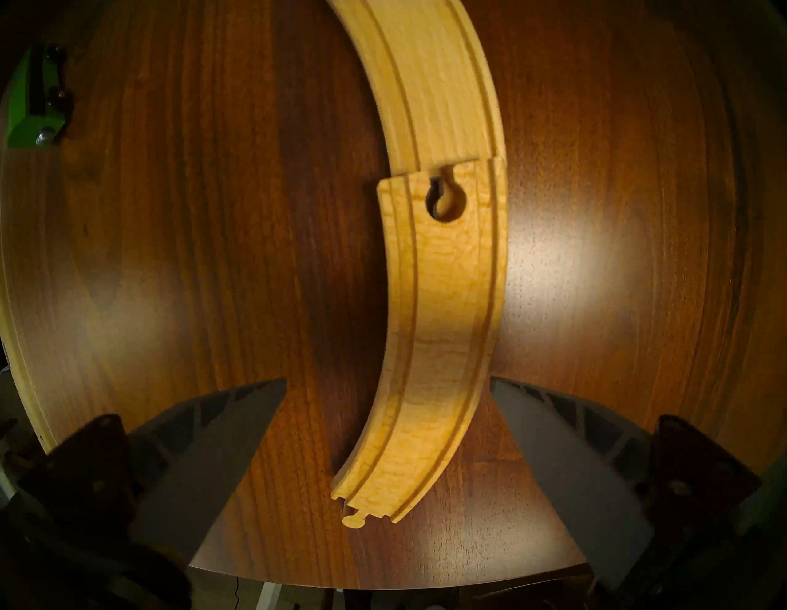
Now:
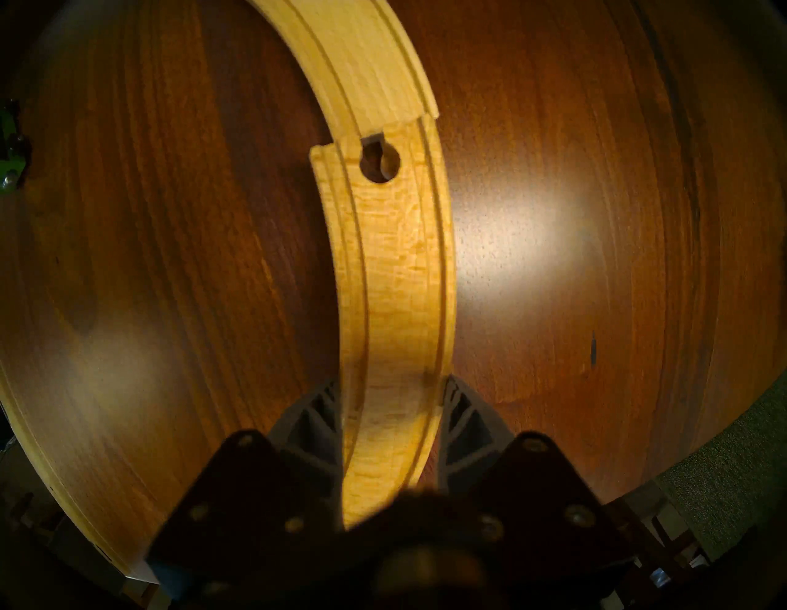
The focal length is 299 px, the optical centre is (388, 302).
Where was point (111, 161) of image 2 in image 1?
[156, 140]
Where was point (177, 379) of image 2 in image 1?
[188, 371]
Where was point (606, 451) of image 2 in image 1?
hidden
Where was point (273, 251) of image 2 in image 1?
[307, 269]
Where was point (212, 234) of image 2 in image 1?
[250, 240]
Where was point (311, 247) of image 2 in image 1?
[346, 273]
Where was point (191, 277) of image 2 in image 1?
[221, 277]
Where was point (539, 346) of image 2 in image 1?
hidden
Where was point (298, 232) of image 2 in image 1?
[336, 256]
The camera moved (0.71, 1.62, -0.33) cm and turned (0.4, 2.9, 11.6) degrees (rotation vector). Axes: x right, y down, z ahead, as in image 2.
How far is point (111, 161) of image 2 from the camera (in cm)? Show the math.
Match in image 1: (156, 140)
Lens distortion: too large to triangulate
Estimated depth ≈ 10.7 cm
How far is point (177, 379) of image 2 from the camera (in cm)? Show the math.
Match in image 1: (188, 371)
Lens distortion: too large to triangulate
Estimated depth ≈ 13.4 cm
